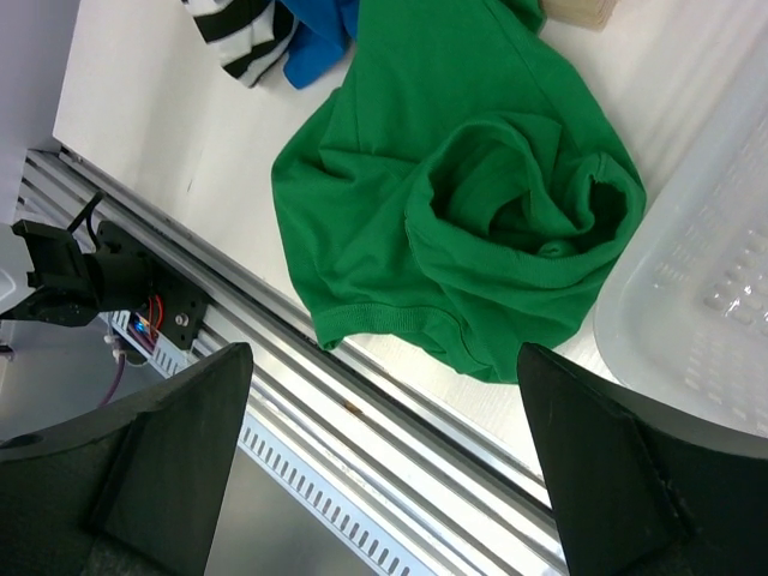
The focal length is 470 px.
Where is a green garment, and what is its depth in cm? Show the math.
Position in the image: (460, 197)
Opposite edges: (274, 191), (642, 191)
Span in pixels = 642 − 274 = 368 px
Physical span ≈ 26.1 cm
Depth = focal length × physical span / span in pixels = 470 × 26.1 / 368 = 33.3 cm
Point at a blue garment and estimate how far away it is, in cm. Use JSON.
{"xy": [329, 21], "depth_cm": 33.7}
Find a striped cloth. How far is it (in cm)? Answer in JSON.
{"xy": [249, 33], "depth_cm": 34.3}
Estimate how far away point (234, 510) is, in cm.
48.4
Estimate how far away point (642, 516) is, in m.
0.078
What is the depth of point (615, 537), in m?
0.088
